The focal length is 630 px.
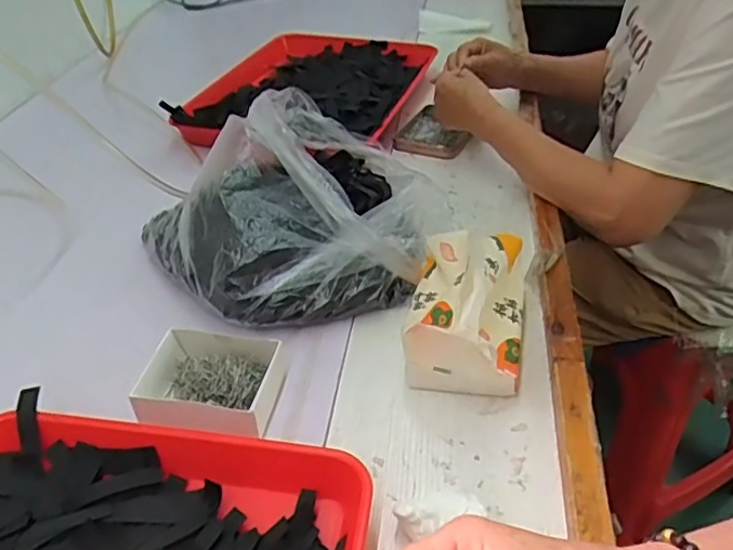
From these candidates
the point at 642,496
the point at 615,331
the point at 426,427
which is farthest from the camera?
the point at 642,496

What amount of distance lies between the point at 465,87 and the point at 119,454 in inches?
21.77

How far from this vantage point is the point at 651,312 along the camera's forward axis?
0.81 m

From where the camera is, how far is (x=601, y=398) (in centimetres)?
108.2

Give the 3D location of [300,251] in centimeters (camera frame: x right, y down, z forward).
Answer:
(-6.0, -2.1, 57.4)

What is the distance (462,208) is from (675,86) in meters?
0.25

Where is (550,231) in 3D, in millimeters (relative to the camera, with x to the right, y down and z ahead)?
(186, -44, 639)

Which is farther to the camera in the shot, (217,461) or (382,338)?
(382,338)

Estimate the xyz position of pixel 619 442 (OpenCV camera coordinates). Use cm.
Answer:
(43.7, 28.8, 108.7)

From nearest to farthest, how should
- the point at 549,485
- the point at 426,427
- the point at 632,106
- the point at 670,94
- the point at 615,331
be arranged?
1. the point at 549,485
2. the point at 426,427
3. the point at 670,94
4. the point at 632,106
5. the point at 615,331

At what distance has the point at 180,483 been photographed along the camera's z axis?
1.498 ft

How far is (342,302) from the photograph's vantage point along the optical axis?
1.908 ft

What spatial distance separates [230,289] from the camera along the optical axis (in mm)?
552

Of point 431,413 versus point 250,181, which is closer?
point 431,413

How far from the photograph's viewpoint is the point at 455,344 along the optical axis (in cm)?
48.4

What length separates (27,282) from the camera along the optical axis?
66.5 centimetres

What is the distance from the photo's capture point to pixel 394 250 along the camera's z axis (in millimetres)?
588

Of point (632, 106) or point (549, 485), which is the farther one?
point (632, 106)

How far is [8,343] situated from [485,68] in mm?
659

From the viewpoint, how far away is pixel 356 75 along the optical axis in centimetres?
101.3

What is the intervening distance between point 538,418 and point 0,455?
407 millimetres

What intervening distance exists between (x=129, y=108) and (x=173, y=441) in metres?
0.69

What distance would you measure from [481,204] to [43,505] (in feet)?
1.80
